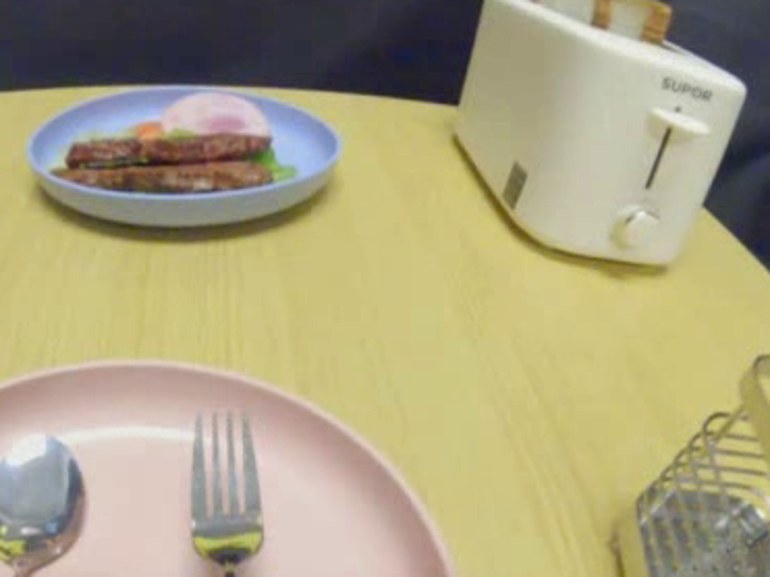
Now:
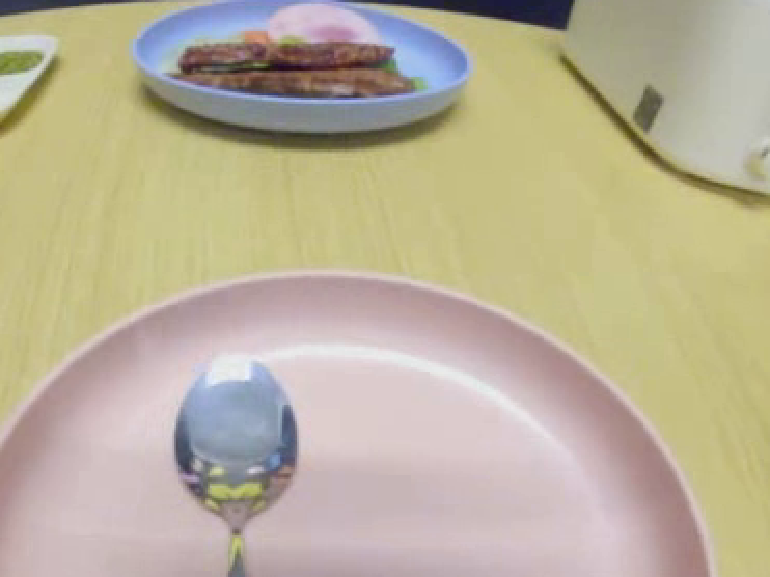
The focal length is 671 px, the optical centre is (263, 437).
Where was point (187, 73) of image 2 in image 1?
[71, 170]
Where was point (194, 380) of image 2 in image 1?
[5, 453]
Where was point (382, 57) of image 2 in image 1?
[255, 147]
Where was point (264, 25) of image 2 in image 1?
[159, 117]
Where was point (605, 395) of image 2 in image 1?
[380, 469]
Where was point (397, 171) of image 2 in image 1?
[250, 261]
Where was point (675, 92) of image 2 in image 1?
[538, 165]
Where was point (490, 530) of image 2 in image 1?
out of view
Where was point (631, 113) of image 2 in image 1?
[502, 188]
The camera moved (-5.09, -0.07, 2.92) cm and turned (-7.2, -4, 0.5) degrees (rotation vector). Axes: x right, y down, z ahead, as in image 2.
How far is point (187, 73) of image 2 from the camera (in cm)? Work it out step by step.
Match in image 1: (71, 170)
Lens distortion: too large to triangulate
Depth ≈ 30.8 cm
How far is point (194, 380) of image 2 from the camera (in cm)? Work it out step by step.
Match in image 1: (5, 453)
Lens distortion: too large to triangulate
Depth ≈ 20.0 cm
